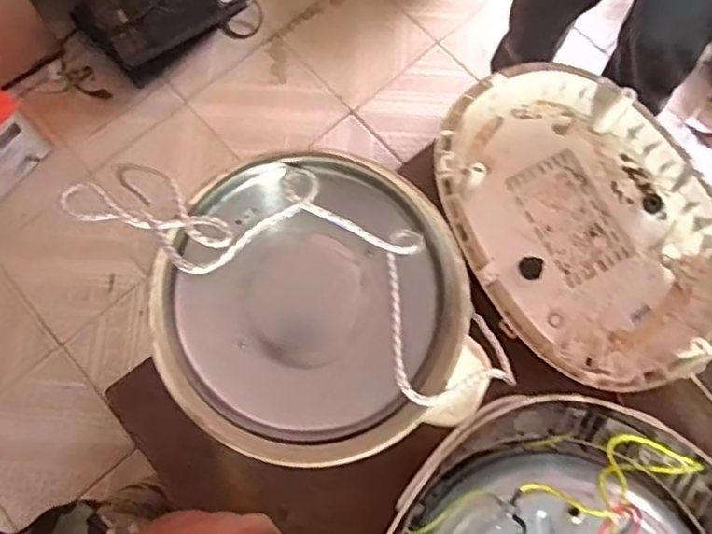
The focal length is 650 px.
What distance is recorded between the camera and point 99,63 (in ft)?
4.952

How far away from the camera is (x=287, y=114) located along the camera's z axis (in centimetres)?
155.4

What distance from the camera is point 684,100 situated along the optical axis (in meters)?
1.630

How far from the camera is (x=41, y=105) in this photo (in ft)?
4.993

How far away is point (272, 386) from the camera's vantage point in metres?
0.531

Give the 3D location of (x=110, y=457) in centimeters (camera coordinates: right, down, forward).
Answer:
(-51.4, 40.0, 132.2)

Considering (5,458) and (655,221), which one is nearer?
(655,221)

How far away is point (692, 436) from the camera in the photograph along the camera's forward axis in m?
0.674

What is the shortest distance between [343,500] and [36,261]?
42.77 inches

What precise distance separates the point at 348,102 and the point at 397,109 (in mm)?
119

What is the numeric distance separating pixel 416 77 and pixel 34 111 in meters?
0.936

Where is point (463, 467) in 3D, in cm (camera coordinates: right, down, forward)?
(9.3, 17.4, 56.9)

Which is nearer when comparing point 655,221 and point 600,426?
point 600,426

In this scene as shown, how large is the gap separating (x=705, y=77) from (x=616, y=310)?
1272 millimetres

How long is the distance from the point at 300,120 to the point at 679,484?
3.953ft

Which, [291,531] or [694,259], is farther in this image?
[694,259]

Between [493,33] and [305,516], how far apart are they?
4.435ft

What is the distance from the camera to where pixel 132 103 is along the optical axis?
149.3cm

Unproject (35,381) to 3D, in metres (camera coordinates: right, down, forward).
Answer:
(-0.692, 0.247, 1.354)

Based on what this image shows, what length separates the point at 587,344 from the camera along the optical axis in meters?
0.660

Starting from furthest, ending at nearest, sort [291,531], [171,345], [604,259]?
[604,259] → [291,531] → [171,345]

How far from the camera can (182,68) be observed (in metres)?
1.525

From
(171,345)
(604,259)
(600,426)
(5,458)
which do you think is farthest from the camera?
(5,458)
